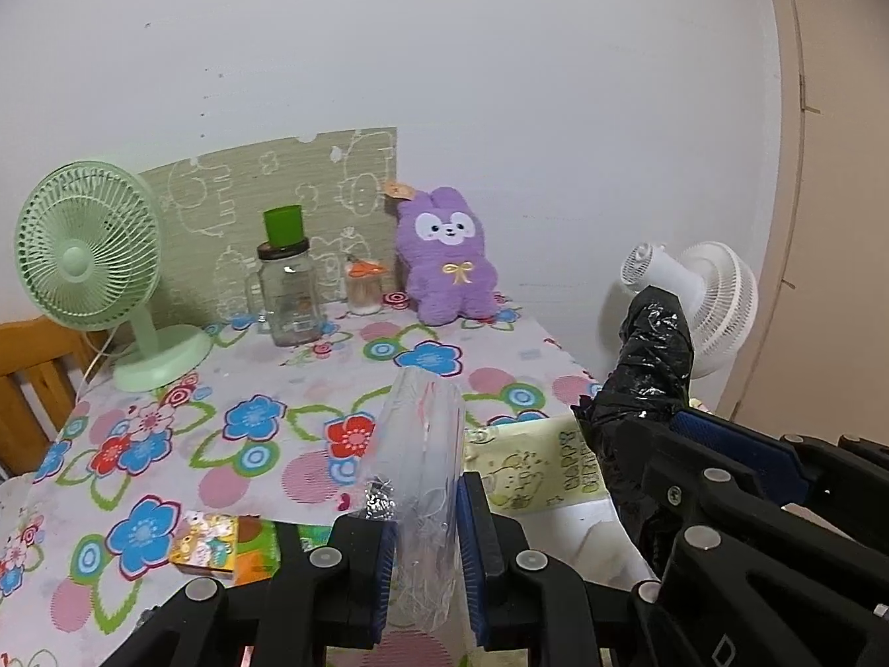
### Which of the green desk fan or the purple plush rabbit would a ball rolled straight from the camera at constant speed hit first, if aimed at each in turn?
the green desk fan

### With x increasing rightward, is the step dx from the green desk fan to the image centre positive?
yes

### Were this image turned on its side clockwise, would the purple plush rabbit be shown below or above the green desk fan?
below

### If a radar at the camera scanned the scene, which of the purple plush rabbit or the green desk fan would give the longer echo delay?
the purple plush rabbit

